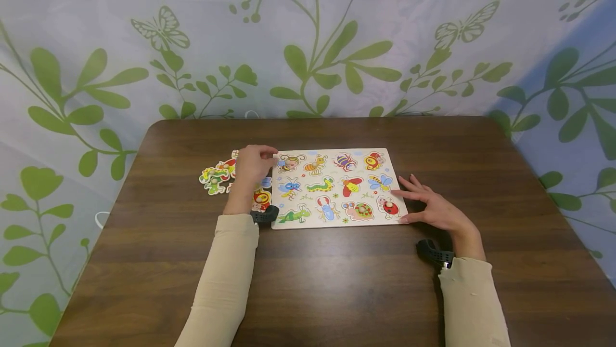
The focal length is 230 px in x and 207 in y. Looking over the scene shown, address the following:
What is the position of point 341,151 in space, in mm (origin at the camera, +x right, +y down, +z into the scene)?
(97, -65, 589)

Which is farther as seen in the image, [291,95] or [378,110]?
[378,110]

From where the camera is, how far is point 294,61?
50.4 cm

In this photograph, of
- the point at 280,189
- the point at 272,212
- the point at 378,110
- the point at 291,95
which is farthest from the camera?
the point at 378,110

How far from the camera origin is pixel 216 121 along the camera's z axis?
2.177ft

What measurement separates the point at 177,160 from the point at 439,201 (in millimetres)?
605

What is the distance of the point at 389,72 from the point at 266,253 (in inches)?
20.42

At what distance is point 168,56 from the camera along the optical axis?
1.649ft

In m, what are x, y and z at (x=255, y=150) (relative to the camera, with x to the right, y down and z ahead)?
(-0.102, -0.057, 0.479)

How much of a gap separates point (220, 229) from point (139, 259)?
18.3 cm

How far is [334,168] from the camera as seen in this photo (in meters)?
0.56

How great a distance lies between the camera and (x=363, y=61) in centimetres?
50.4

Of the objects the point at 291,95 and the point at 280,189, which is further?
the point at 291,95

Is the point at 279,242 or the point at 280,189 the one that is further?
the point at 280,189

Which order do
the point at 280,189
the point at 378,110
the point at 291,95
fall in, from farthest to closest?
the point at 378,110
the point at 291,95
the point at 280,189

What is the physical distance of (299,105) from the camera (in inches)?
24.63

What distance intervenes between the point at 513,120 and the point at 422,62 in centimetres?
35.4

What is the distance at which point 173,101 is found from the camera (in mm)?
639

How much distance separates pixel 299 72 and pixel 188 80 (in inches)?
10.81

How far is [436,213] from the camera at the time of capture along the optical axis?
433mm

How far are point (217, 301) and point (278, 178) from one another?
29.4cm

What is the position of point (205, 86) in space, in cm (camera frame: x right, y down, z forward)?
(-24.9, -24.5, 56.8)

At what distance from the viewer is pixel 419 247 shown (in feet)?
1.50
